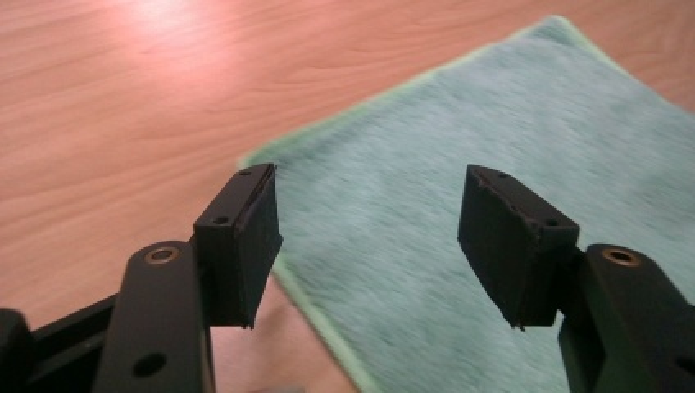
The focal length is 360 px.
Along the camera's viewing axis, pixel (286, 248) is 14.2 cm out.
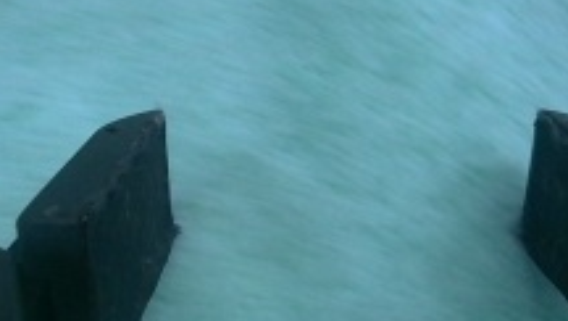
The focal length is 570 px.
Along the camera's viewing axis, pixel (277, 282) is 10.8 cm out.
